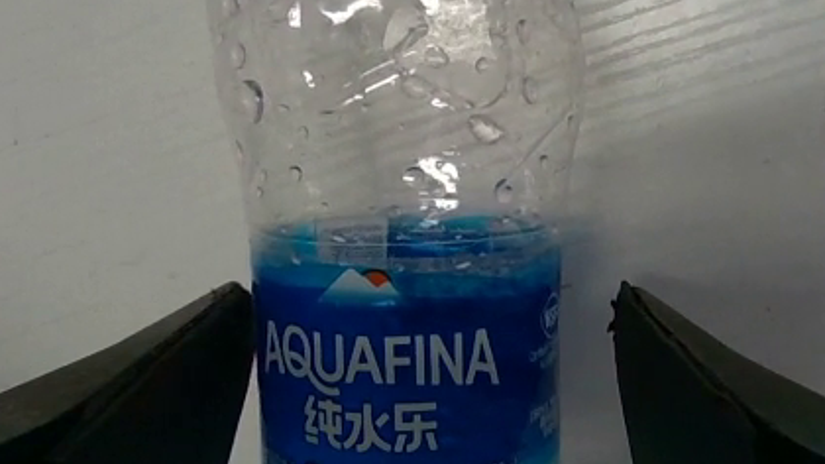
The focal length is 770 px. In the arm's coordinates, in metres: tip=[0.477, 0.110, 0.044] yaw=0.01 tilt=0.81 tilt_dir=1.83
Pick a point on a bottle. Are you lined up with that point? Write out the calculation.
Bottle: pixel (407, 130)
Going straight down, the gripper lands at: (433, 305)
Offset right in the picture ≈ 0.003 m
Offset up in the picture ≈ 0.033 m
Picture right, in the arm's axes = (cos(yaw), sin(yaw)) = (cos(0.01), sin(0.01)) = (1.000, 0.010)
Picture up, in the arm's axes = (-sin(yaw), cos(yaw)) = (-0.010, 1.000)
Move = offset right · picture right + offset up · picture up = 0.003 · (1.000, 0.010) + 0.033 · (-0.010, 1.000) = (0.003, 0.033) m
Goal = tip + move = (0.477, 0.110) + (0.003, 0.033) = (0.480, 0.143) m
Length of the move = √(0.003² + 0.033²) = 0.033 m
Lined up (within 0.02 m)? 0.033 ≥ 0.02, so no
